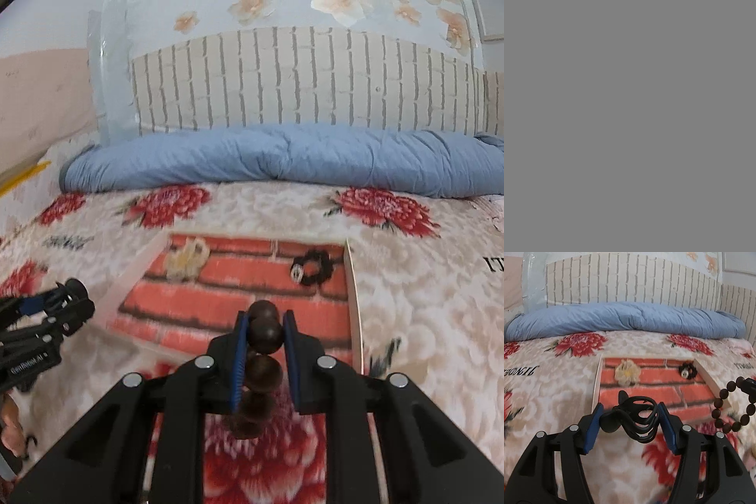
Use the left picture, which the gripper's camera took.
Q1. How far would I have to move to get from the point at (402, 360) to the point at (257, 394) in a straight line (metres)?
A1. Approximately 0.211 metres.

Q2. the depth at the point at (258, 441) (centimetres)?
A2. The point at (258, 441) sits about 16.7 centimetres away.

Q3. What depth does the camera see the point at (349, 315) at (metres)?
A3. 0.274 metres.

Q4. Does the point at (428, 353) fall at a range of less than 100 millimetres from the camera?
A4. No

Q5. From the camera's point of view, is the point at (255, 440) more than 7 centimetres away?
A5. Yes

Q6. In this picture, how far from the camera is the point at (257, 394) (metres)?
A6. Roughly 0.101 metres.

